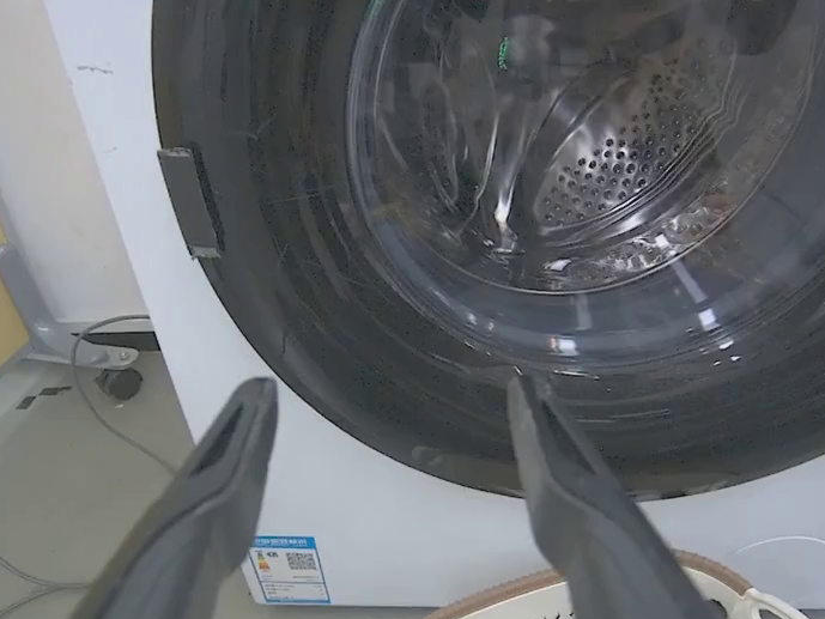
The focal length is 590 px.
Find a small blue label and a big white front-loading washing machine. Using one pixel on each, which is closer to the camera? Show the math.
Small blue label: at (281, 557), depth ~ 55.6 cm
Big white front-loading washing machine: at (707, 177), depth ~ 36.9 cm
Depths: 36.9 < 55.6
Answer: big white front-loading washing machine
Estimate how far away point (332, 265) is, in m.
0.366
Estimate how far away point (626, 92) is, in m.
0.348
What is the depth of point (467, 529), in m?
0.510
